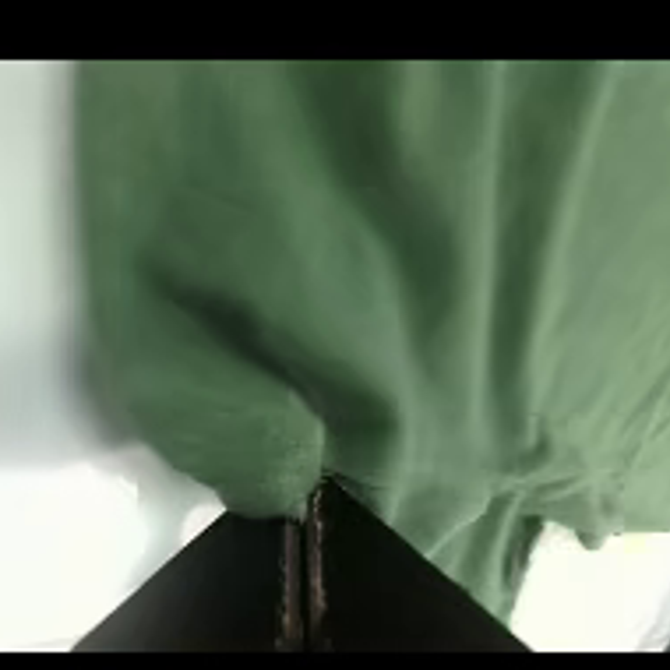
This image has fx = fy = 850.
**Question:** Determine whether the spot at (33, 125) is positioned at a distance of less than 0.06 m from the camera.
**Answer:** No

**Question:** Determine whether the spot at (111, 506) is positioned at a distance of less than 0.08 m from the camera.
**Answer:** No

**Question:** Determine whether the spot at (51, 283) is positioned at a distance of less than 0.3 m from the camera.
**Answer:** Yes

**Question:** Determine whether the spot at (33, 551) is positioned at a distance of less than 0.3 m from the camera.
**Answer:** Yes

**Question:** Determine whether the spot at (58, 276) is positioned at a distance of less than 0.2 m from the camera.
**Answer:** Yes

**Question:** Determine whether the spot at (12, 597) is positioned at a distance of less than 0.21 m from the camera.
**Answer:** Yes

